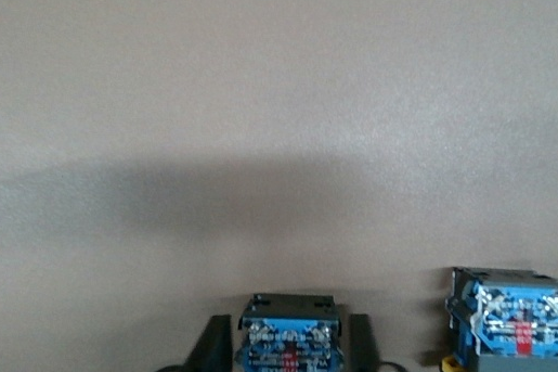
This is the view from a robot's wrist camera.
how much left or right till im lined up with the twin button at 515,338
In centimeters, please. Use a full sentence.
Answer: For the fingers to line up with the twin button at 515,338, the hand should shift 7.6 centimetres to the right.
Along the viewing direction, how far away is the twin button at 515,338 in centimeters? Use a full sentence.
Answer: The twin button at 515,338 sits 13.7 centimetres from the camera.
